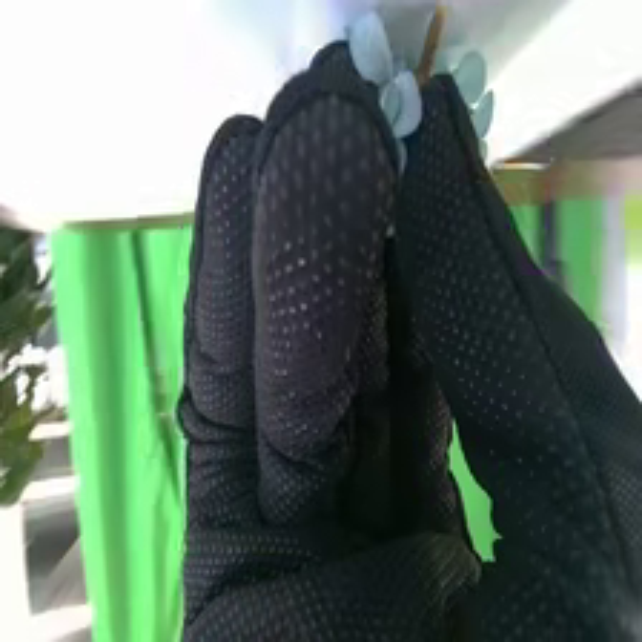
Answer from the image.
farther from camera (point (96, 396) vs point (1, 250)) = point (1, 250)
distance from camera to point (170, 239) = 1086 millimeters
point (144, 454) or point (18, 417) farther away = point (18, 417)
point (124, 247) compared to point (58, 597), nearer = point (124, 247)
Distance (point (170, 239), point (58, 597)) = 2961 millimeters
